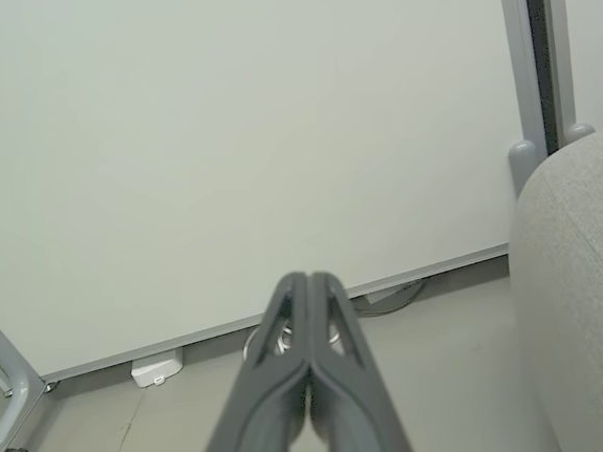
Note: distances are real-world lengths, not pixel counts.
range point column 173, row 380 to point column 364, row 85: 631 millimetres.
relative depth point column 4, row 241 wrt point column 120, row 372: -197 millimetres.
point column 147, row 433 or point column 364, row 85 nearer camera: Point column 364, row 85.
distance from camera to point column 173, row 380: 954 millimetres.
